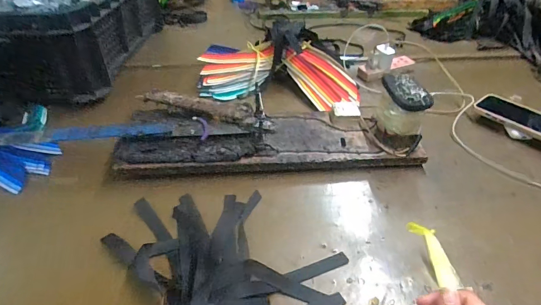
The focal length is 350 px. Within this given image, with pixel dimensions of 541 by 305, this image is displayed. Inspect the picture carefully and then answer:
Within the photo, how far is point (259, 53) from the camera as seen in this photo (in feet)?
2.66

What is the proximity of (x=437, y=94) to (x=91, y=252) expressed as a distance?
70.4 cm

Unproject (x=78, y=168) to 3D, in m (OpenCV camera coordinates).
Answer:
(-0.330, 0.028, 0.598)

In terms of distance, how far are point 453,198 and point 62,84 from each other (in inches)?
29.28

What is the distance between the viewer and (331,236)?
1.574 feet

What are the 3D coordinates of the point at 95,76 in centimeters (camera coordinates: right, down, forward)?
(-36.7, -15.9, 72.9)

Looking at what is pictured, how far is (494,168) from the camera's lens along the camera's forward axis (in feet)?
1.94

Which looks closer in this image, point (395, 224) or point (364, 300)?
point (364, 300)

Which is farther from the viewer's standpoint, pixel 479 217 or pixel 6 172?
pixel 6 172

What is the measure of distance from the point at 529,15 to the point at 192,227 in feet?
3.38

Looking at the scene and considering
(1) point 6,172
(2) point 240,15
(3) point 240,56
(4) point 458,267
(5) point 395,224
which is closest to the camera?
(4) point 458,267

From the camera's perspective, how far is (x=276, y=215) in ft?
1.66

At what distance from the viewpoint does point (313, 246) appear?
467mm

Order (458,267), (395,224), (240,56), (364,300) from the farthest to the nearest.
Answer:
(240,56) → (395,224) → (458,267) → (364,300)

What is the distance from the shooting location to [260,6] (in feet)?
4.11

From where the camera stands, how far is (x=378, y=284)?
1.393 feet

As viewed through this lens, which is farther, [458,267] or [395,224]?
[395,224]

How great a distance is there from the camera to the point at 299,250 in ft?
1.51

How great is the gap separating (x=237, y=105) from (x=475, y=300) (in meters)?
0.43

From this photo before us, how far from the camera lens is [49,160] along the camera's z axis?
0.61 meters

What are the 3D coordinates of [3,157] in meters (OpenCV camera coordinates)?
(-0.448, 0.009, 0.585)

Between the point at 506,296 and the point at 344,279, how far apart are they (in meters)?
0.19

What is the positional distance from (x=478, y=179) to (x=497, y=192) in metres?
0.04
